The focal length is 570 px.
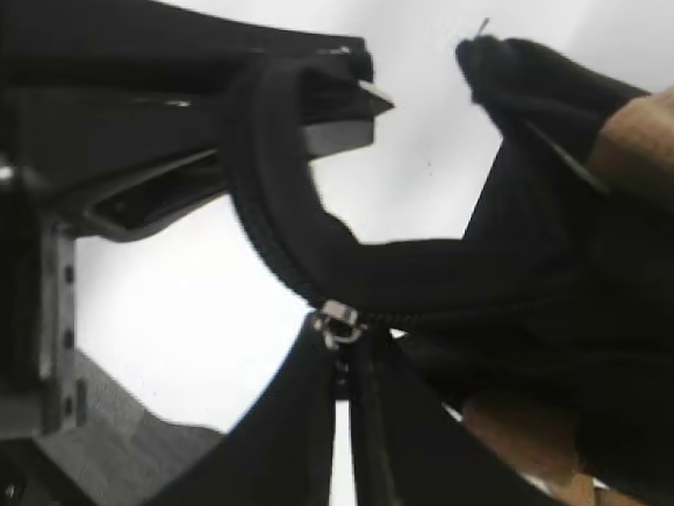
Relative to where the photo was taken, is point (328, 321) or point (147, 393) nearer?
point (328, 321)

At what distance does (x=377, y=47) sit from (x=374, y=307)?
0.267 metres

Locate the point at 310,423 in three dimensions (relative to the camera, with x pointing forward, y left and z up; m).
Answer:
(0.079, 0.004, -0.023)

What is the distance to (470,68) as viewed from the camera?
0.139 m

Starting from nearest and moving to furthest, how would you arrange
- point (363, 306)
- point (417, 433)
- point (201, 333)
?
1. point (417, 433)
2. point (363, 306)
3. point (201, 333)

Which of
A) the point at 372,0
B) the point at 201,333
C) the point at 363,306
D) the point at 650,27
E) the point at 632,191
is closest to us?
the point at 363,306

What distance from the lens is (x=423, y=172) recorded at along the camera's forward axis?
1.054 ft

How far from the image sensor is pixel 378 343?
0.332 ft

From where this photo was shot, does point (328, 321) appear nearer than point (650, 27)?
Yes

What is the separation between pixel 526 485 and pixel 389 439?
1.8cm

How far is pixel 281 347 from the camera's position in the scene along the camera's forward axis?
1.195ft

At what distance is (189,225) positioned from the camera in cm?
39.4

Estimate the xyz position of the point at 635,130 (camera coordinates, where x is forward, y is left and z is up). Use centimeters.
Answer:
(12.4, -6.6, 2.7)

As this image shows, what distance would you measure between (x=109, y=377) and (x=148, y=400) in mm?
39

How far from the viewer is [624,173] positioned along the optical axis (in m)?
0.129

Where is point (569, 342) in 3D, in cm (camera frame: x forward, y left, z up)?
(12.8, -5.2, -2.0)

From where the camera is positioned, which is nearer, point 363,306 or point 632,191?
point 363,306

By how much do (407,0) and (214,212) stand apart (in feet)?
0.592

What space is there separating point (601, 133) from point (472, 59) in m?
0.035

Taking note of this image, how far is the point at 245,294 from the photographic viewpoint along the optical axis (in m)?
0.376

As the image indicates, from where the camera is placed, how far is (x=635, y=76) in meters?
0.274

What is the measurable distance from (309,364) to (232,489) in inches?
1.26

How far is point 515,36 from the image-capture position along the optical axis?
29.8 cm
